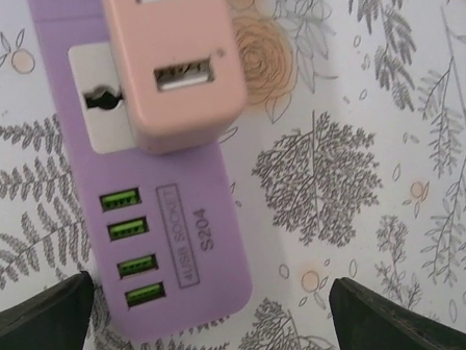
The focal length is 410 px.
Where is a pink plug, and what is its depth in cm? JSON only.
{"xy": [173, 39], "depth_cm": 8.4}
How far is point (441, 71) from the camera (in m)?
0.20
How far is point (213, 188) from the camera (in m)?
0.14
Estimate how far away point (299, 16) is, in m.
0.18
